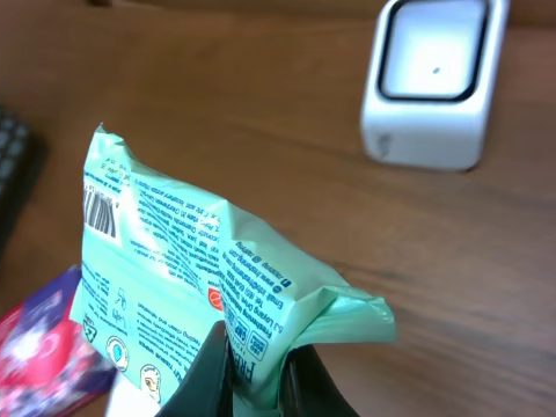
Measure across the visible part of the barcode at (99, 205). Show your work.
Physical size ≈ 1.3 cm
Endpoints: (99, 192), (99, 231)
Size in pixels = 231 − 192 = 39 px
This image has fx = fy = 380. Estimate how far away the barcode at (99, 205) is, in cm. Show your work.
Distance = focal length × physical size / size in pixels = 380 × 1.3 / 39 = 12.7 cm
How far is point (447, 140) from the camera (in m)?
0.280
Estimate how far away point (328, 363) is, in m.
0.299
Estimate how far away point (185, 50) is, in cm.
54.8
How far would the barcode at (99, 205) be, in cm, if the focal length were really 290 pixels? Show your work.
Distance = focal length × physical size / size in pixels = 290 × 1.3 / 39 = 9.7 cm
